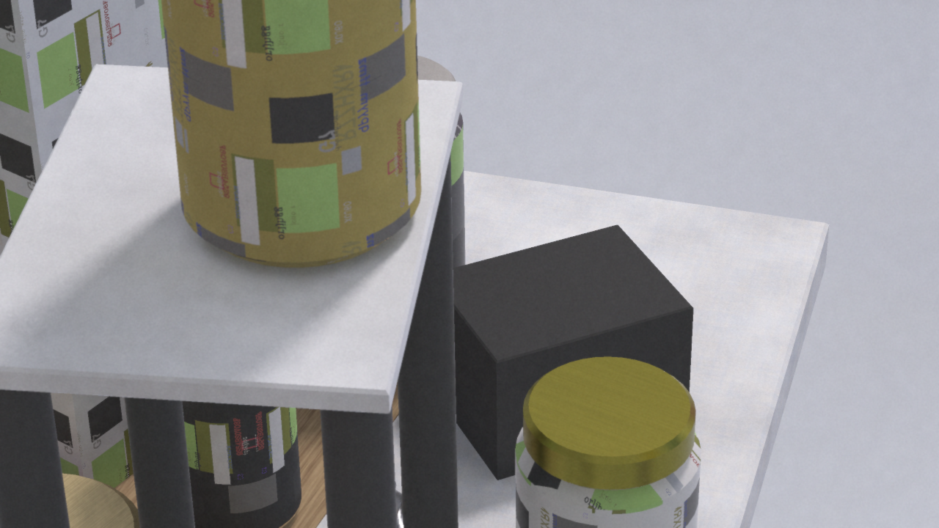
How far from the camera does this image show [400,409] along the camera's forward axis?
0.819 m

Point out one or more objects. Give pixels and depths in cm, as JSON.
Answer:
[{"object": "box", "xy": [556, 327], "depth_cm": 99.4}]

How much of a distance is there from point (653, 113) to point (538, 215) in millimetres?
1831

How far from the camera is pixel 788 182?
285.5 centimetres

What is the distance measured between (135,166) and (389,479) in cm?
13.5

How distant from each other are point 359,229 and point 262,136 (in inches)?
1.67

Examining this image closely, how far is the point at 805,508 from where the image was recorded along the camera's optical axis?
236.1cm

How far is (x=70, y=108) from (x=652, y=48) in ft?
7.454

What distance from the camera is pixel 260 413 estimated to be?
3.089 ft

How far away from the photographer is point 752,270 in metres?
1.138

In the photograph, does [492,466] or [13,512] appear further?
[492,466]

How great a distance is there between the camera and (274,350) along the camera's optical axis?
647 mm

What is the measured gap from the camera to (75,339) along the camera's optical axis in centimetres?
65.2

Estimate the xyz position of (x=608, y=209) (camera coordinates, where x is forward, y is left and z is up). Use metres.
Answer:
(1.184, -0.069, 0.027)

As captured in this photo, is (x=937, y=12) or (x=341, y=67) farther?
(x=937, y=12)

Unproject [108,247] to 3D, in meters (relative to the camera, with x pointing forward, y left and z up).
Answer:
(0.689, 0.105, 0.005)

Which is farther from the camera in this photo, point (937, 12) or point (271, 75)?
point (937, 12)

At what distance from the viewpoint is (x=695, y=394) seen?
1.059 m
